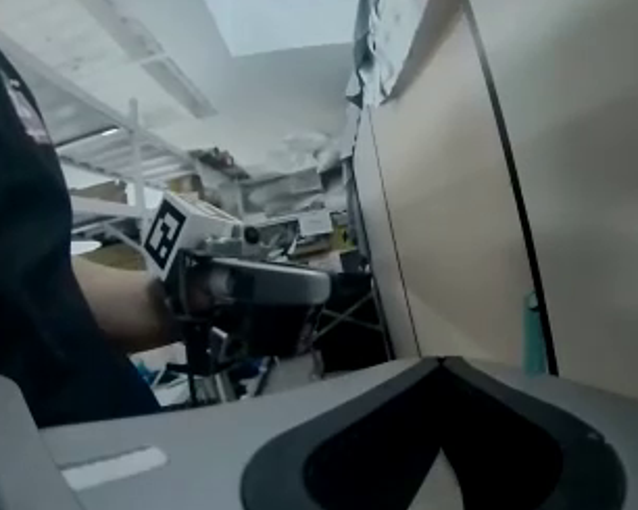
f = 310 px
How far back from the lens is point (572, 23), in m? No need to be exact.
Around 0.12 meters.
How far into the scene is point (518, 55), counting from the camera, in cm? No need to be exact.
Around 18 centimeters.
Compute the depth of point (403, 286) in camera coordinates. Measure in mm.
Around 1137 millimeters.
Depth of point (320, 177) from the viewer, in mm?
Around 2977 millimeters.
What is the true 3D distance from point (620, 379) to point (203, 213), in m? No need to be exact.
Around 0.38 meters.
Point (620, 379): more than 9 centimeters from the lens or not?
Yes.
